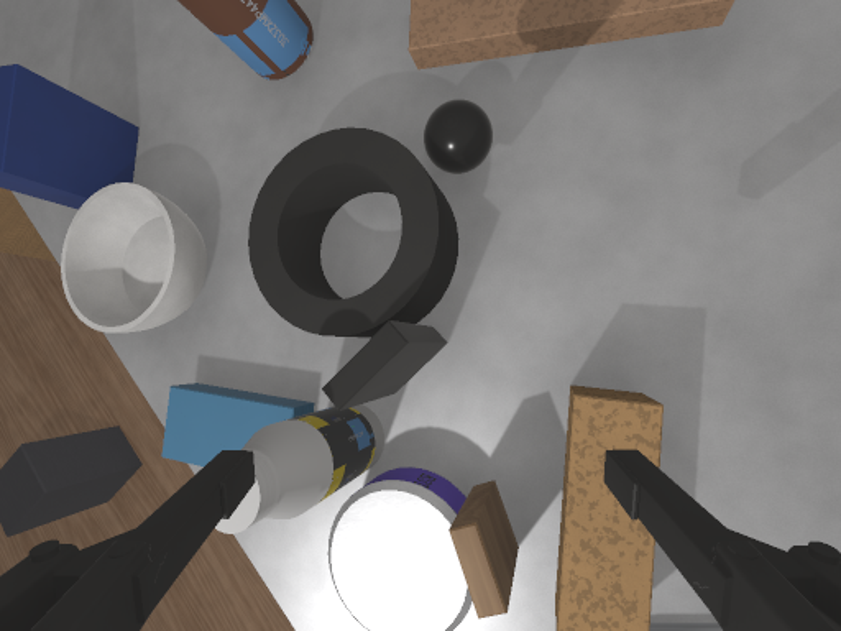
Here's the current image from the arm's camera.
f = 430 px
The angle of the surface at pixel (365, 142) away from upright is 90°.
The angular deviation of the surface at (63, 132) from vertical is 0°.
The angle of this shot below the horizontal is 72°.
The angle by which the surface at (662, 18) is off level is 90°.
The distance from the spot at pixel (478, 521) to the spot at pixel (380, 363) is 3.3 in.
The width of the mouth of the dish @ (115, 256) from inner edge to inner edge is 3.8 in.
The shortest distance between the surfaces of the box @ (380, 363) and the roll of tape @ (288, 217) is 0.3 in.
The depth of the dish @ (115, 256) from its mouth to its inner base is 1.4 in.
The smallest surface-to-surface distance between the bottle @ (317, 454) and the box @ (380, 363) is 0.8 in.
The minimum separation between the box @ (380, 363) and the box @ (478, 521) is 2.8 in.
